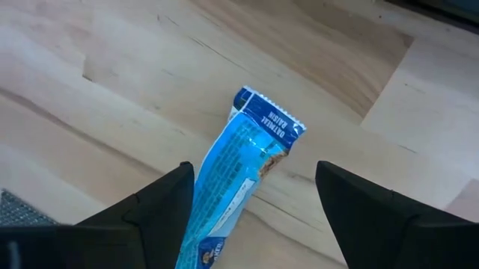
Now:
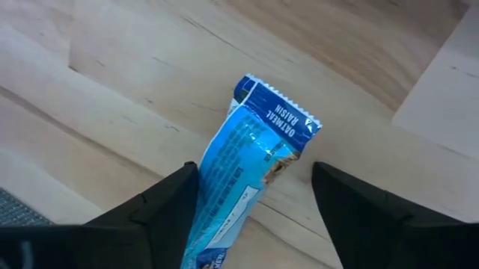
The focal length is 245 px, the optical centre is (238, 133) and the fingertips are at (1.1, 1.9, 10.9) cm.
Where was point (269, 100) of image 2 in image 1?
[263, 108]
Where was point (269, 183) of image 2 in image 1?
[263, 176]
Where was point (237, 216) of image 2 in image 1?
[237, 204]
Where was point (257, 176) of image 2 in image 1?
[254, 170]
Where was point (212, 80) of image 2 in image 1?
[213, 90]
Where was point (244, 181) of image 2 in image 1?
[243, 174]
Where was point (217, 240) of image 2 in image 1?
[218, 228]
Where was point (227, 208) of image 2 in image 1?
[228, 197]
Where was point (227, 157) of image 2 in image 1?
[229, 154]
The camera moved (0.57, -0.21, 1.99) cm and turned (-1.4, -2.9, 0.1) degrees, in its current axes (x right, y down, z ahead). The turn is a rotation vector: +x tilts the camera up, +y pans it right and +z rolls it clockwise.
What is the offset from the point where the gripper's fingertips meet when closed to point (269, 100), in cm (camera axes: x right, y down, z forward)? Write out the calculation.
In image 1: (263, 108)
Lens distortion: small
Without the rotation = (263, 108) rotated by (1.4, 2.9, -0.1) degrees = (276, 102)
Shift in x = 276 - 269 = 7 px, too small to triangulate
Depth by eye ~ 9.5 cm
Right of the camera = (x - centre x) * depth / focal length = (269 - 238) * 9.5 / 245 = 1.2 cm
Down from the camera = (y - centre y) * depth / focal length = (100 - 133) * 9.5 / 245 = -1.3 cm
Offset = (right, down, depth) - fingertips = (1.2, -1.3, 9.5) - (1.1, 1.9, 10.9) = (0.1, -3.2, -1.4) cm
Between the fingers? no
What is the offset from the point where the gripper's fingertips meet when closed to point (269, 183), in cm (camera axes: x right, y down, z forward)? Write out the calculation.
In image 1: (263, 176)
Lens distortion: small
Without the rotation = (263, 176) rotated by (1.4, 2.9, -0.1) degrees = (276, 170)
Shift in y = 170 - 183 = -13 px
Pixels from centre = 170 - 133 = 37 px
Depth = (focal length * move down - pixels from centre * move ahead) / shift = (245 * (-0.21) - 37 * 1.99) / (-13) = (-51.45 - 73.63) / (-13) = -125.08 / (-13) = 9.6 cm
Right of the camera = (x - centre x) * depth / focal length = (269 - 238) * 9.6 / 245 = 1.2 cm
Down from the camera = (y - centre y) * depth / focal length = (183 - 133) * 9.6 / 245 = 2.0 cm
Offset = (right, down, depth) - fingertips = (1.2, 2.0, 9.6) - (1.1, 1.9, 10.9) = (0.1, 0.1, -1.3) cm
Between the fingers? yes
